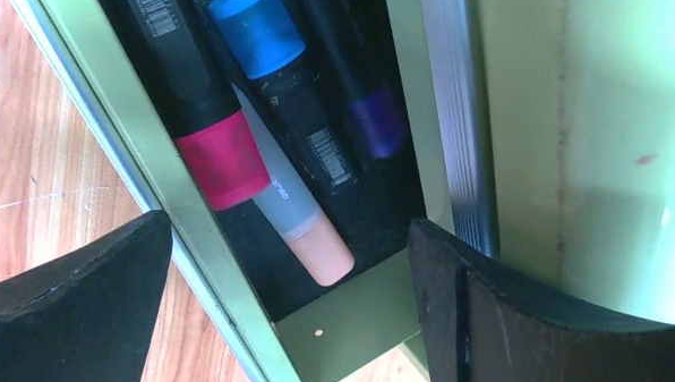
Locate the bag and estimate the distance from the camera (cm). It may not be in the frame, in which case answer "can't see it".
can't see it
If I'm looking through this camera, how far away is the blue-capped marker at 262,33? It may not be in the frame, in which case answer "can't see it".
Around 17.9 cm.
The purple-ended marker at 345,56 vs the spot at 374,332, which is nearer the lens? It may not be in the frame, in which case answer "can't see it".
It looks like the purple-ended marker at 345,56 is nearer.
